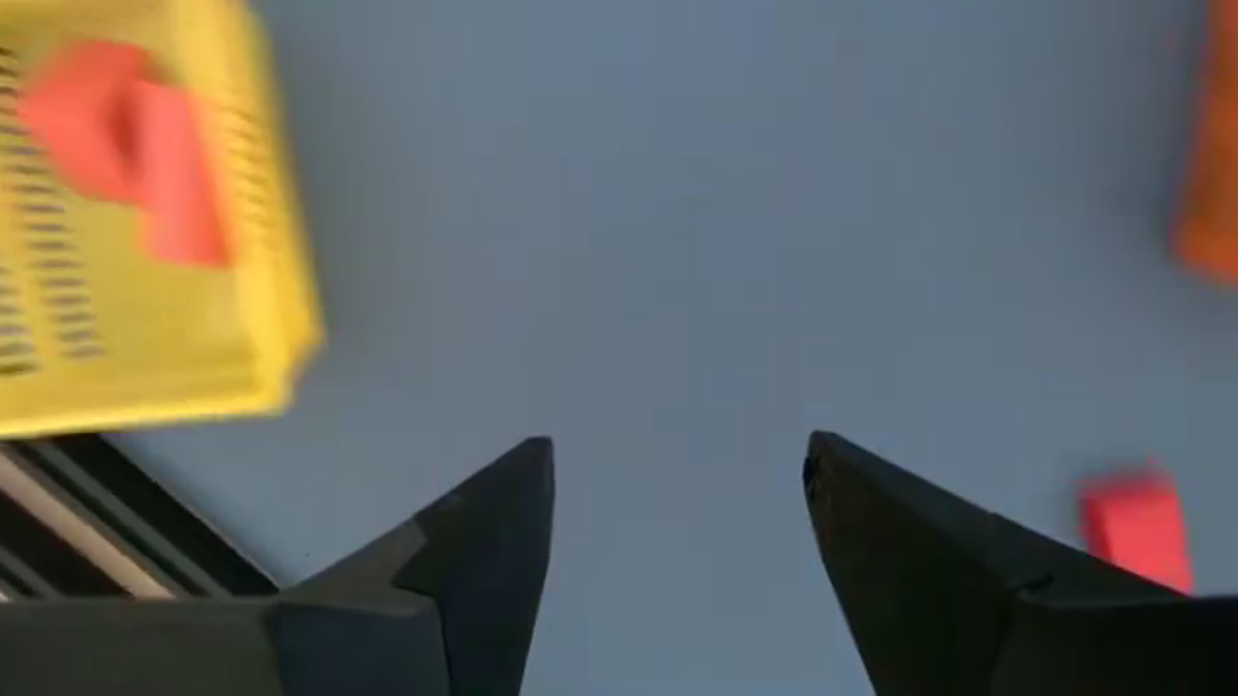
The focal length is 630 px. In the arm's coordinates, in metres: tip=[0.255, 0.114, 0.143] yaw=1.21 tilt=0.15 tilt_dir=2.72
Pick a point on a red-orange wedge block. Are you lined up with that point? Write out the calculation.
Red-orange wedge block: at (74, 109)
Going straight down, the gripper lands at: (647, 327)
Gap right in the image ≈ -0.201 m
Gap up in the image ≈ 0.083 m
Image right, in the arm's axes = (cos(yaw), sin(yaw)) = (cos(1.21), sin(1.21)) = (0.353, 0.936)
Image up, in the arm's axes = (-sin(yaw), cos(yaw)) = (-0.936, 0.353)
Move = gap right × image right + gap up × image up = -0.201 × (0.353, 0.936) + 0.083 × (-0.936, 0.353) = (-0.149, -0.159) m
Goal = tip + move = (0.255, 0.114) + (-0.149, -0.159) = (0.106, -0.045) m
Distance to move = √((-0.149)² + (-0.159)²) = 0.218 m
Lined up (within 0.02 m)? 0.218 ≥ 0.02, so no
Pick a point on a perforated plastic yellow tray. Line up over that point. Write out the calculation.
Perforated plastic yellow tray: at (144, 341)
Going straight down, the gripper lands at: (647, 327)
Gap right in the image ≈ -0.209 m
Gap up in the image ≈ -0.004 m
Image right, in the arm's axes = (cos(yaw), sin(yaw)) = (cos(1.21), sin(1.21)) = (0.353, 0.936)
Image up, in the arm's axes = (-sin(yaw), cos(yaw)) = (-0.936, 0.353)
Move = gap right × image right + gap up × image up = -0.209 × (0.353, 0.936) + (-0.004) × (-0.936, 0.353) = (-0.070, -0.197) m
Goal = tip + move = (0.255, 0.114) + (-0.070, -0.197) = (0.185, -0.083) m
Distance to move = √((-0.070)² + (-0.197)²) = 0.209 m
Lined up before the move (within 0.02 m)? 0.209 ≥ 0.02, so no
